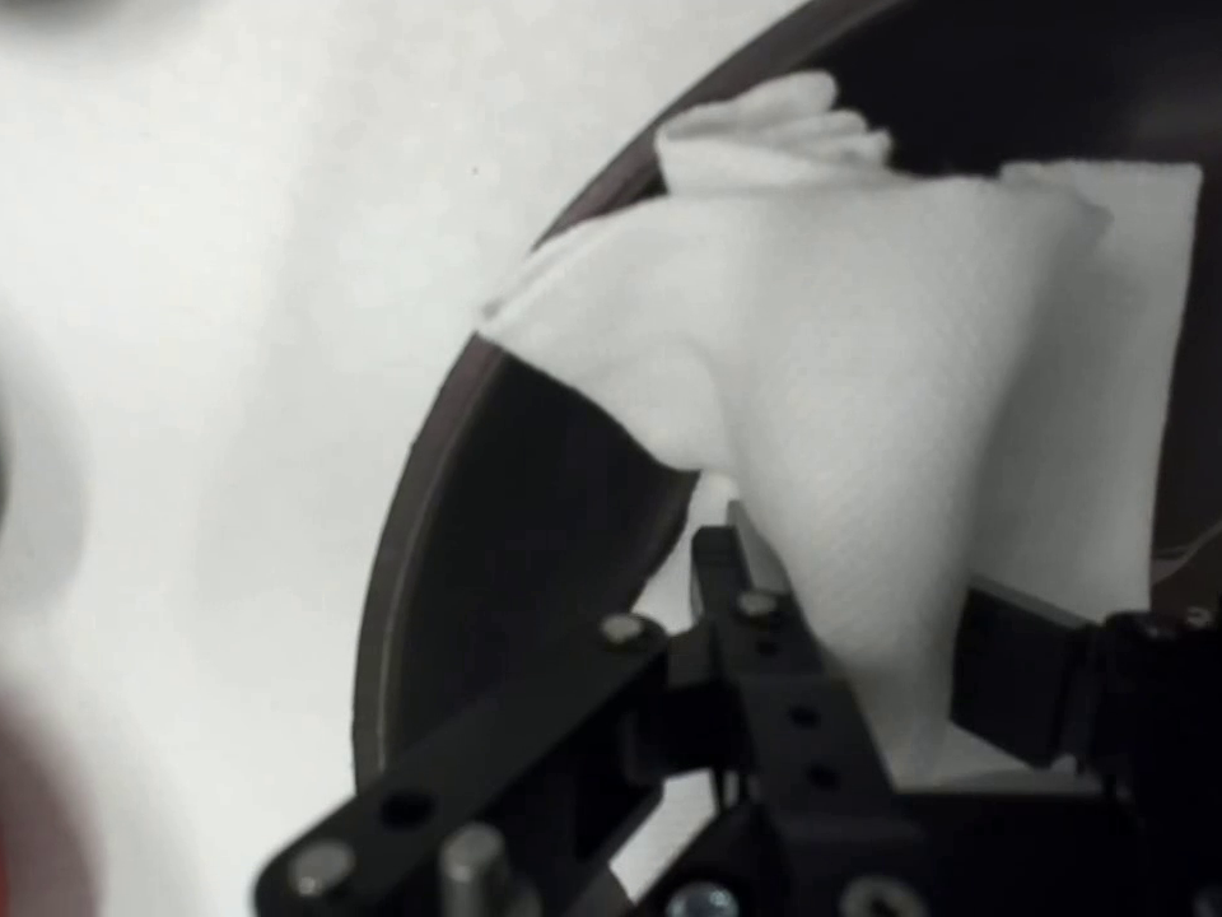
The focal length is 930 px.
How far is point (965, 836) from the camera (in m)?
0.087
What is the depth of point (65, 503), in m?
0.251
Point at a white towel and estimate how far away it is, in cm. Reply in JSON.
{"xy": [867, 339], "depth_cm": 12.6}
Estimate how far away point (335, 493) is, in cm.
23.4
